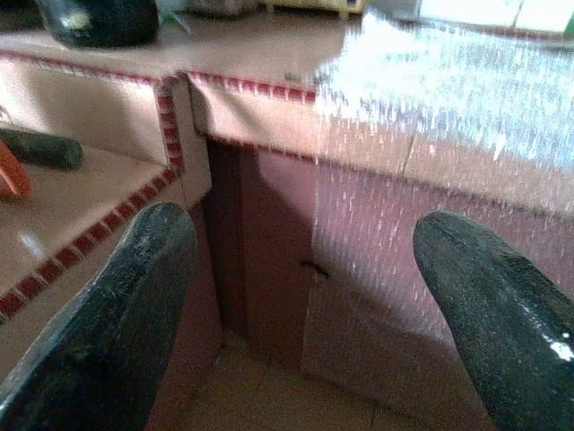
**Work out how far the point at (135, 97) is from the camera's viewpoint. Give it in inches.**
16.6 inches

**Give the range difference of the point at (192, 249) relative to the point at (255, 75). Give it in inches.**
-13.2 inches

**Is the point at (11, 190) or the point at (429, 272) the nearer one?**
The point at (429, 272)

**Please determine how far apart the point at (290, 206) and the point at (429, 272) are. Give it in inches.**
17.3 inches

